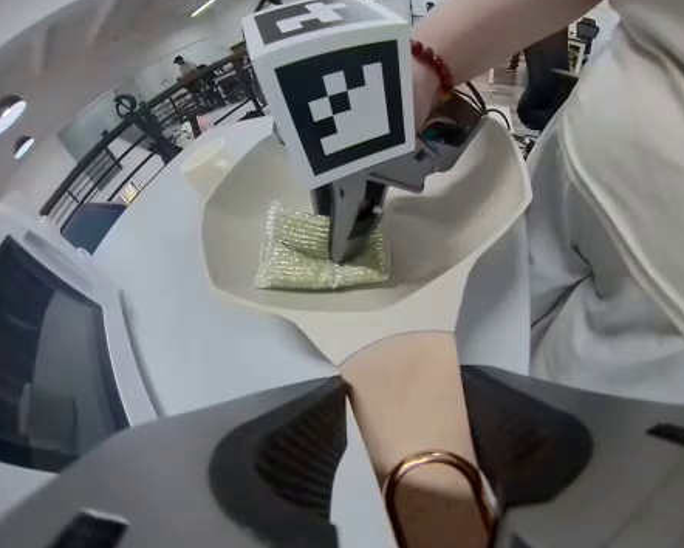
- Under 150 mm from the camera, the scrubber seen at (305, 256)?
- No.
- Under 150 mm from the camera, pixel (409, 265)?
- No.
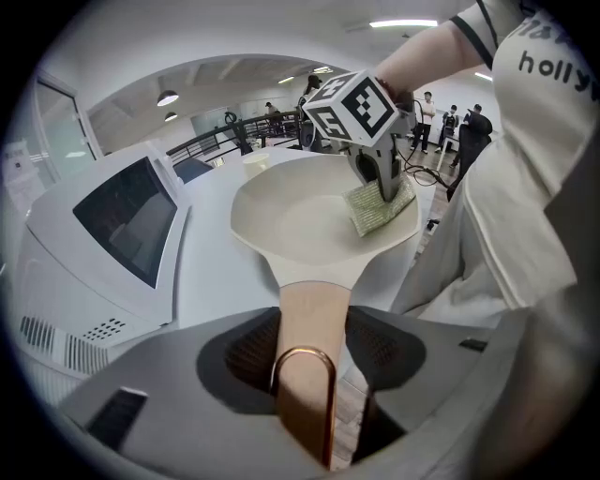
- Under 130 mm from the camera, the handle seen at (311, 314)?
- Yes.
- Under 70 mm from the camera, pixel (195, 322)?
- No.
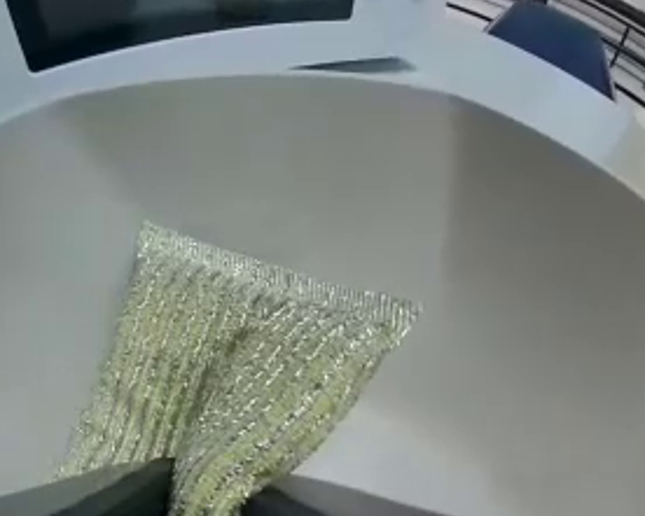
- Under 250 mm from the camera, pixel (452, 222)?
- Yes.
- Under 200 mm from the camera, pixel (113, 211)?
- Yes.
